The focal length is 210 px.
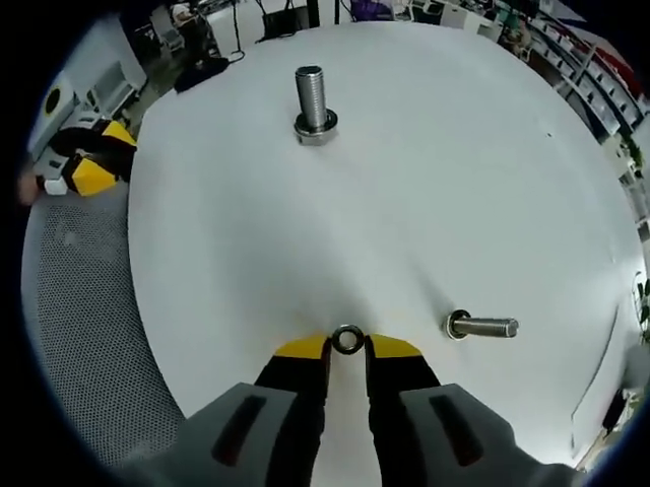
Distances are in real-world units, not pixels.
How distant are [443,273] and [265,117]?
21.9 cm

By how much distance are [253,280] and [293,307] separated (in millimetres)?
33

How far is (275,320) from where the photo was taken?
12.8 cm

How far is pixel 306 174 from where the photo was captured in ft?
0.53

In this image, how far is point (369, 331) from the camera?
126mm

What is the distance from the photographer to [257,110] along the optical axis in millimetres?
193

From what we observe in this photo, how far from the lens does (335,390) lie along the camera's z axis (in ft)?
0.37

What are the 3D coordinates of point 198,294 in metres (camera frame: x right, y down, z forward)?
(-0.106, 0.040, 0.133)

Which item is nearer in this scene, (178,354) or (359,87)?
(178,354)

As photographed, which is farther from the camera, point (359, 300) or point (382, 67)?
point (382, 67)

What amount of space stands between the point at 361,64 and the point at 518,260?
12.03 inches

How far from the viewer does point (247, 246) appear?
0.14 meters

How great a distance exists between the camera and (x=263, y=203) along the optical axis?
15.4 cm

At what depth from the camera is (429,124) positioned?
0.593ft

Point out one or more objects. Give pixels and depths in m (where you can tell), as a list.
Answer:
- threaded stud [315, 101]: 0.135 m
- mesh chair [71, 304]
- small steel washer [347, 339]: 0.124 m
- white round table [437, 183]: 0.158 m

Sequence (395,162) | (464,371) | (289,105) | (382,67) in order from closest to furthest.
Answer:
(464,371)
(395,162)
(289,105)
(382,67)

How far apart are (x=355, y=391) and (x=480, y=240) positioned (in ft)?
0.47

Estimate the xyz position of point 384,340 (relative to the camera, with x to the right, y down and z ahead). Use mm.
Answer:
(24, 52, 103)
